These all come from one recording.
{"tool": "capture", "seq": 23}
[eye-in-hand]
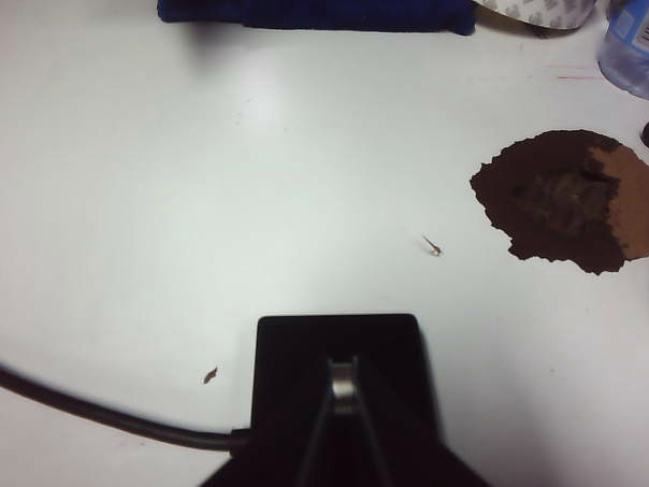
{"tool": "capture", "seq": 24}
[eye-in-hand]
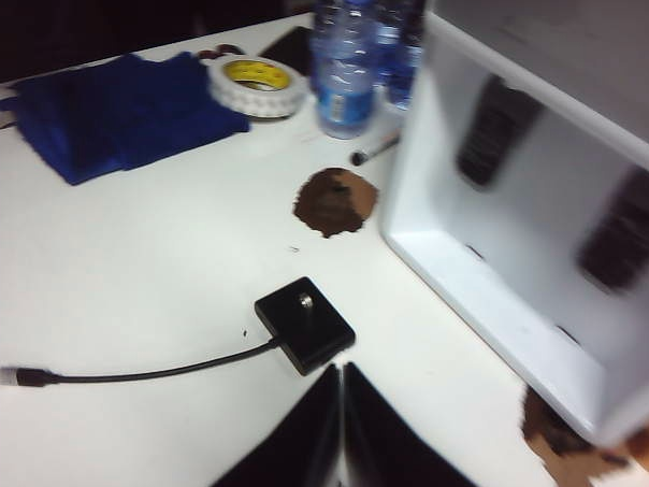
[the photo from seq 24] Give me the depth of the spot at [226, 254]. 17.9 in
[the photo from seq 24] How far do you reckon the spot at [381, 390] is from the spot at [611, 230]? 7.7 in
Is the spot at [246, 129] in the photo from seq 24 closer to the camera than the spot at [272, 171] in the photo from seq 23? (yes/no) No
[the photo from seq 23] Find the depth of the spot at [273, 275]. 7.1 in
